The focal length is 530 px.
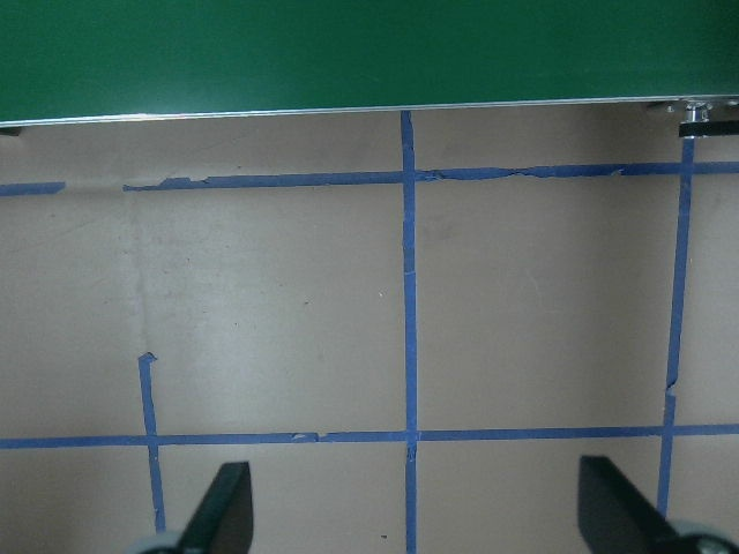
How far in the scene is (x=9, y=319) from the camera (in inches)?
19.47

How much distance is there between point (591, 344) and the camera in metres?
0.490

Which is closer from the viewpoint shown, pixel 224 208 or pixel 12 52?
pixel 12 52

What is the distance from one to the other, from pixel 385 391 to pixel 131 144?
317 mm

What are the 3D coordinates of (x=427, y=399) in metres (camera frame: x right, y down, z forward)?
(0.050, 0.116, 0.501)

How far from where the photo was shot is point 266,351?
496 mm

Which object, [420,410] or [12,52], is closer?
[12,52]

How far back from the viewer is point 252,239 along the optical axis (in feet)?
1.570

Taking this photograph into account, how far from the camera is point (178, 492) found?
52.1 centimetres

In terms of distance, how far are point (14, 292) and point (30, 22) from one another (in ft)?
0.793

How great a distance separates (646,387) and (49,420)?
1.857ft

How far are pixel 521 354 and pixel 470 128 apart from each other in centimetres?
20.9

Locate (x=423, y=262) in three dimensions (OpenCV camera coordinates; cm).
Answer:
(4.4, -1.2, 48.0)

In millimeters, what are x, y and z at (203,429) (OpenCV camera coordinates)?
(-163, 147, 510)

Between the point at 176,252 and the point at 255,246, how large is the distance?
73 mm

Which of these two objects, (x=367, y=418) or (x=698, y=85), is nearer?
(x=698, y=85)

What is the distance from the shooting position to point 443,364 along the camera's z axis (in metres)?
0.495

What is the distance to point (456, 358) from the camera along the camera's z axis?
49.4cm

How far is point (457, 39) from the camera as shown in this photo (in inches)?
14.78

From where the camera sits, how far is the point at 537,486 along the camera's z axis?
51.4 centimetres

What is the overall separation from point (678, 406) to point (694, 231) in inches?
6.47
